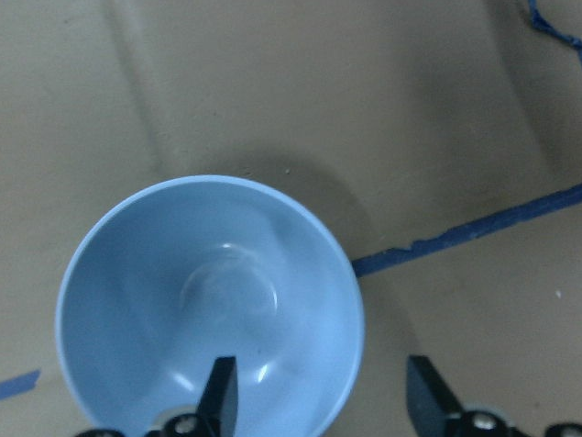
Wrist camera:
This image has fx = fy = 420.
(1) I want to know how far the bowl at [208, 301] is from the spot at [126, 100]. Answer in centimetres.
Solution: 12 centimetres
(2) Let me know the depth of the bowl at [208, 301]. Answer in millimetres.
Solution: 239 millimetres
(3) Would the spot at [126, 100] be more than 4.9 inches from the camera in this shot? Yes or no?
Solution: yes
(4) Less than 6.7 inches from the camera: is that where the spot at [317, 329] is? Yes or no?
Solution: no
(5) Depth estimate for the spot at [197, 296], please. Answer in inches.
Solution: 9 inches
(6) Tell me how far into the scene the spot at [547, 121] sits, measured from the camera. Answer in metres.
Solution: 0.24 metres
